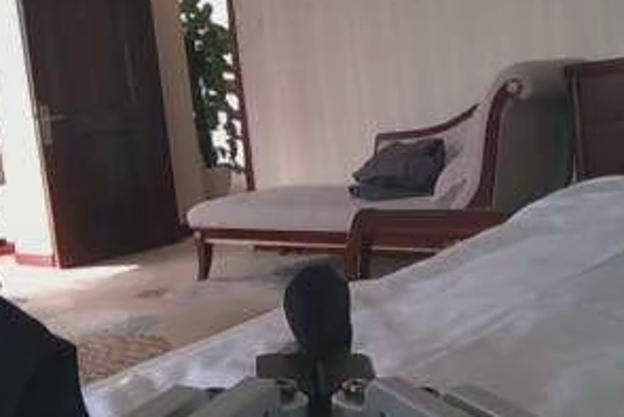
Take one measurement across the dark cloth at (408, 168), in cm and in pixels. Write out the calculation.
Actual span ~ 39.6 cm
Endpoints: (354, 175), (442, 165)
Span in pixels = sqrt((442 - 354)**2 + (175 - 165)**2) = 89 px
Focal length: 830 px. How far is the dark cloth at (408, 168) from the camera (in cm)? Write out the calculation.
Distance from the camera = focal length * actual span / span in pixels = 830 * 39.6 / 89 = 369.3 cm
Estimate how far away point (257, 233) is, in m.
3.907
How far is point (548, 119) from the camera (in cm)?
330.4
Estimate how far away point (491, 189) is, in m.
3.121
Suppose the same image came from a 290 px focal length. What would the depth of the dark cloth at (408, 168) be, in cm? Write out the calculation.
Distance from the camera = focal length * actual span / span in pixels = 290 * 39.6 / 89 = 129.0 cm
